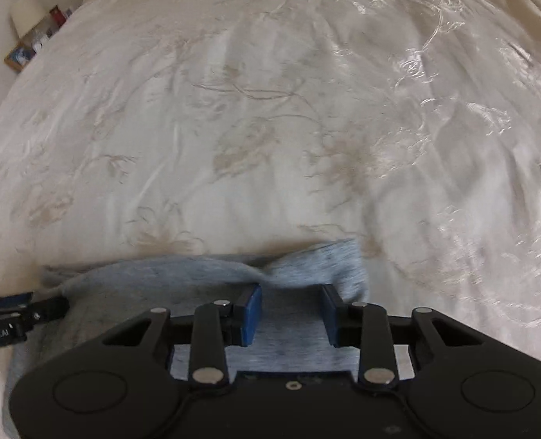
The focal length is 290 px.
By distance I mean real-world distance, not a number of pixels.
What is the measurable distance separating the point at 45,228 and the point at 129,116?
0.476 feet

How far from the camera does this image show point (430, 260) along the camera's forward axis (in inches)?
5.37

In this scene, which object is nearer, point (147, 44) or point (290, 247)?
point (290, 247)

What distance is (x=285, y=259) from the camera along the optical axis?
14.1 cm

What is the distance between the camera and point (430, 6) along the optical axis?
250 mm

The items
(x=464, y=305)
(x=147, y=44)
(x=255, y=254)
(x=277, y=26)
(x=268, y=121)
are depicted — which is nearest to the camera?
(x=464, y=305)

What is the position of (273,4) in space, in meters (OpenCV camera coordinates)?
(-0.002, -0.289, 0.310)

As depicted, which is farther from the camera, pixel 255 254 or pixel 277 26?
pixel 277 26

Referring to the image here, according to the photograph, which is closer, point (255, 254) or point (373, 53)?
point (255, 254)

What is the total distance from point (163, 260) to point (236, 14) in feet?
1.112

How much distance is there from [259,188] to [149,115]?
0.155 meters

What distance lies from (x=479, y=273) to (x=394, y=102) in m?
0.138

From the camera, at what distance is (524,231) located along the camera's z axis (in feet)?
0.409

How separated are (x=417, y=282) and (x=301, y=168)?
0.325 feet

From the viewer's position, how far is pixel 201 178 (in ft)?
0.654

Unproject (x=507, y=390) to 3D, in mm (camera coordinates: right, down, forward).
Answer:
(50, 37, 38)

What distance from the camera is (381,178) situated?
6.53 inches

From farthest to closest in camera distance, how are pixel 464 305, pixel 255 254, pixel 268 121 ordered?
pixel 268 121 > pixel 255 254 > pixel 464 305

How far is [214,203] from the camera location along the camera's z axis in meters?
0.187

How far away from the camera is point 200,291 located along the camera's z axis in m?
0.155

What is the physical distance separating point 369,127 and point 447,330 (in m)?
0.152

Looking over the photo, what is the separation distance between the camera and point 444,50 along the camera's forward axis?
0.207m

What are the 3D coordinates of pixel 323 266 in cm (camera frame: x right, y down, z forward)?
(2.5, 2.3, 13.7)
